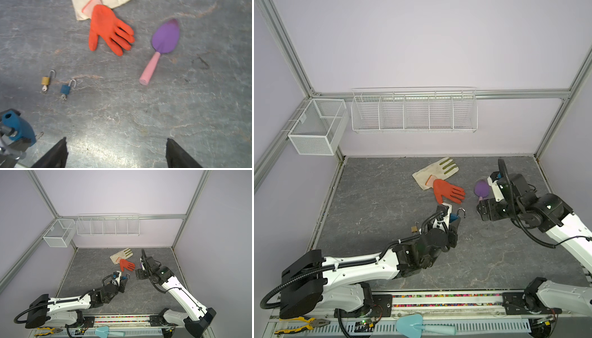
<question>Left or right of the claw is the brass padlock seen at x=45, y=80?</question>
<answer>Measured against the claw, the brass padlock seen at x=45, y=80 lies left.</answer>
<question>Where does the purple trowel seen at x=163, y=40 lie vertically with respect to the gripper's line of approach, according to the wrist camera (m)? No need to be exact.</question>
<answer>For the arm to point straight at the purple trowel seen at x=163, y=40, its up/down shift in the gripper's own frame is 0.03 m up.</answer>
<question>Tell me how to nudge the arm so it's aiming right at the orange glove seen at x=106, y=28. Report lengths in m. No need to be exact.</question>
<answer>For the TCP to aim directly at the orange glove seen at x=106, y=28, the required in-plane correction is 0.03 m to the left and 0.06 m up.</answer>
<question>How far into the scene is the brass padlock seen at x=45, y=80, counting from the camera (m)? No need to be exact.</question>
<answer>The brass padlock seen at x=45, y=80 has a depth from the camera of 0.37 m.</answer>
<question>Which direction, left or right, aligns the end effector with the purple trowel seen at x=163, y=40?</question>
<answer>With the gripper as reference, the purple trowel seen at x=163, y=40 sits to the right.</answer>
